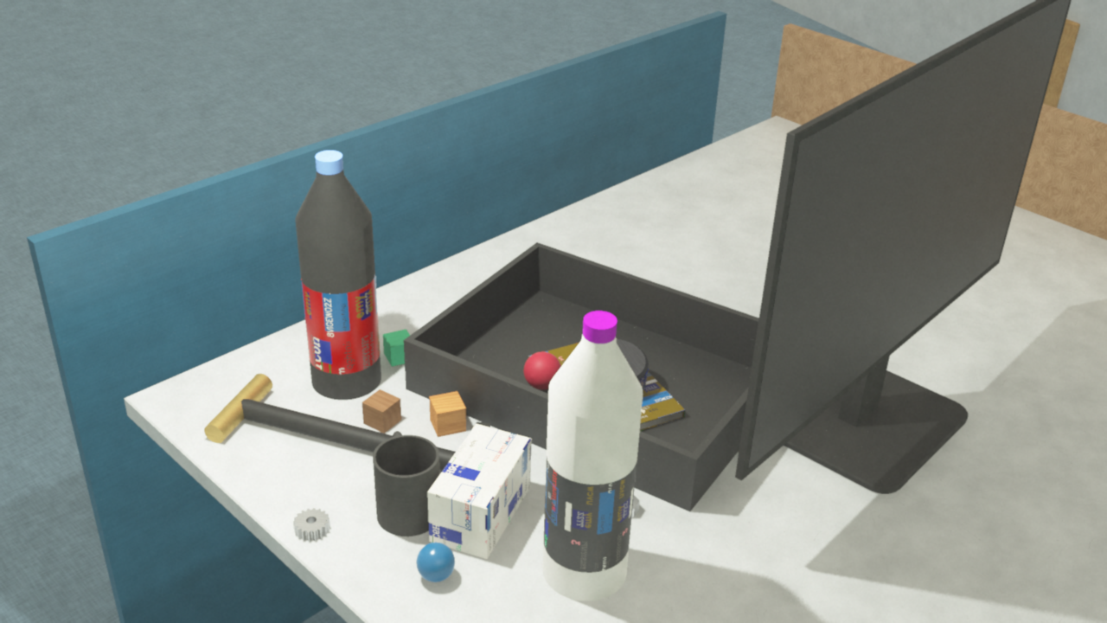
Question: Is the bottle @ 591,465 farther from the camera than the ball @ 541,369, or is it the other way around? Answer in a sentence.
Answer: The ball sits farther back.

Question: What length does the mug have, in m? A rough figure will do. Answer in a sentence.
Answer: That's around 0.1 meters.

Question: How far does the mug lie from the point of view of this shot, in m? A rough figure will do. Tell me briefly.
Answer: Looks like 1.2 meters.

Question: From the bottle @ 591,465, how far is the gear @ 311,524, in m? A rough figure will do. Answer in a sentence.
Answer: I'd say 0.3 meters.

Question: teleop here, will the mug fit between the pads at 0.1 meters open? Yes or no?
Answer: yes

Question: What's the length of the vector from the mug @ 404,492 to the ball @ 541,369, in m? A rough figure will do. Tell me briefly.
Answer: Roughly 0.3 meters.

